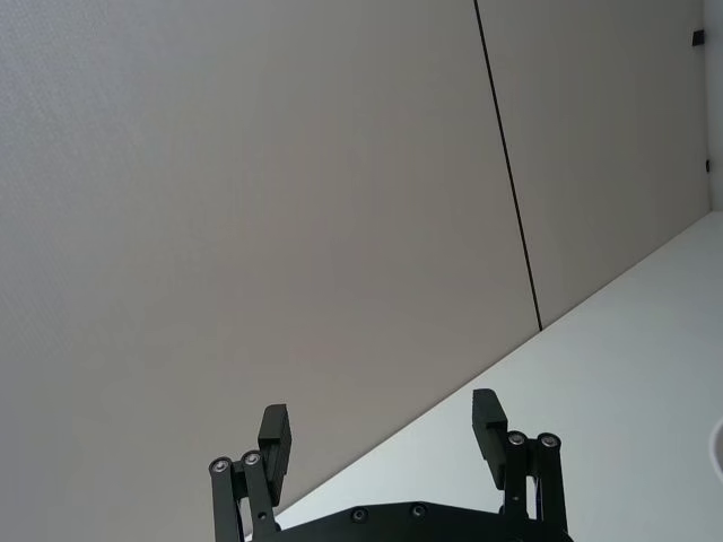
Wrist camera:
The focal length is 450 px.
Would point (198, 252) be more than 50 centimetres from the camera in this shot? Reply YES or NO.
NO
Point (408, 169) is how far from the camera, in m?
0.400 metres
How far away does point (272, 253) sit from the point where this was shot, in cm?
34.5 centimetres
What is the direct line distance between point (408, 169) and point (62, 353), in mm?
297 millimetres
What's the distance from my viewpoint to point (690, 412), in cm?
35.0 centimetres
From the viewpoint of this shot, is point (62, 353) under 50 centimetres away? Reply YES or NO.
YES
